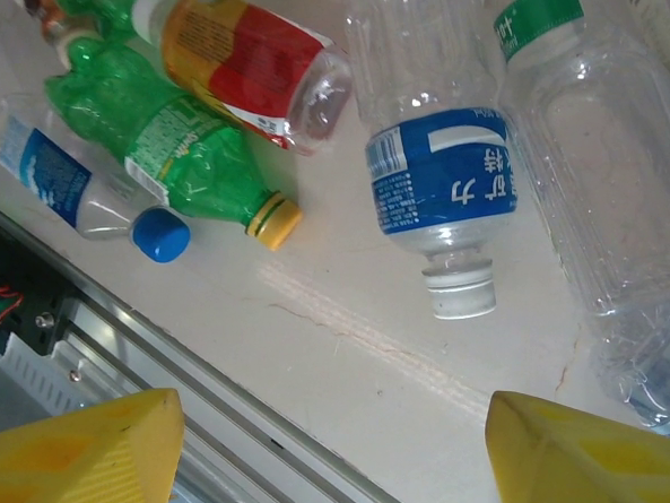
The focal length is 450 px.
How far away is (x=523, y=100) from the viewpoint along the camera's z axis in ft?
0.606

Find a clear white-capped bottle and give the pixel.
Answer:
[444, 197]

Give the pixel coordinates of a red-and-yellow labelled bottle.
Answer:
(251, 61)

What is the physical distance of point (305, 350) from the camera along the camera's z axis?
28.1cm

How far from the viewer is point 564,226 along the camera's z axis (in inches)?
7.09

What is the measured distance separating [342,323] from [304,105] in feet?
0.422

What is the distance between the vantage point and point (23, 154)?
280 mm

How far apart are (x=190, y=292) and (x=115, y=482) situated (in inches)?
9.93

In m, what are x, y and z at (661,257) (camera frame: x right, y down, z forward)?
(0.116, 0.002, 0.157)

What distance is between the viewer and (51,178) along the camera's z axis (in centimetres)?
27.1

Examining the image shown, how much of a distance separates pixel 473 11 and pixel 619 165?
9.4cm

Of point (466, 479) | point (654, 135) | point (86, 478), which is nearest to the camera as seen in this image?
point (86, 478)

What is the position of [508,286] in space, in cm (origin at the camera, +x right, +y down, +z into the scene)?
(9.1, 1.8, 23.4)

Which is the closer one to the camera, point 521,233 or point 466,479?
point 521,233

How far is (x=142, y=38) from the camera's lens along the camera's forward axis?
26.1cm

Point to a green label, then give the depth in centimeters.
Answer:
(539, 18), 17.8 centimeters

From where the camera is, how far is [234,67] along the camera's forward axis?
0.700 feet

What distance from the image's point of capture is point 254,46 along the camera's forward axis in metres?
0.209

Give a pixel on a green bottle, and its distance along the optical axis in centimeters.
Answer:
(173,140), 23.4 centimeters

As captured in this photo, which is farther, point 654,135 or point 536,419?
point 654,135

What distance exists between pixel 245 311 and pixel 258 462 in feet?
0.350
